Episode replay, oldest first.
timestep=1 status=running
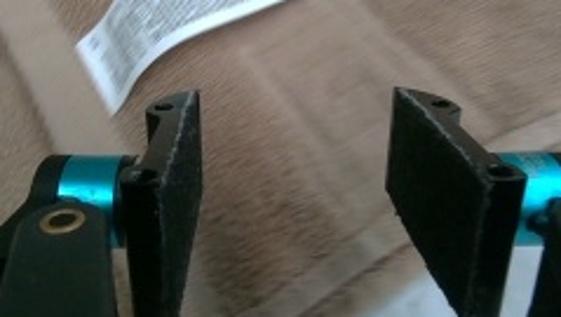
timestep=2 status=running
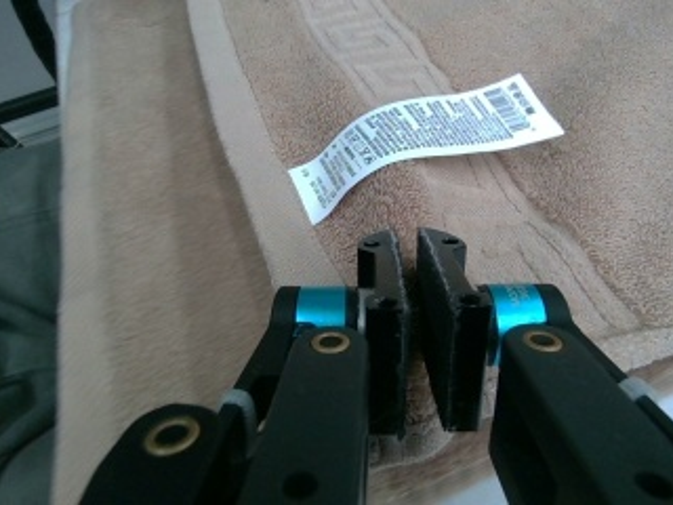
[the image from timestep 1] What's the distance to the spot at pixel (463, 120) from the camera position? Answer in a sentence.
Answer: That's 14.0 centimetres.
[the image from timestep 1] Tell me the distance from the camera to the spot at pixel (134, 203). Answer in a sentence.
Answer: The spot at pixel (134, 203) sits about 7.3 centimetres away.
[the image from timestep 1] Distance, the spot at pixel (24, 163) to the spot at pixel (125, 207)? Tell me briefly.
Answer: Roughly 8.2 centimetres in a straight line.
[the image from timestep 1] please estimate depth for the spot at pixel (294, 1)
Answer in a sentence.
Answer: I'd say 15.8 centimetres.
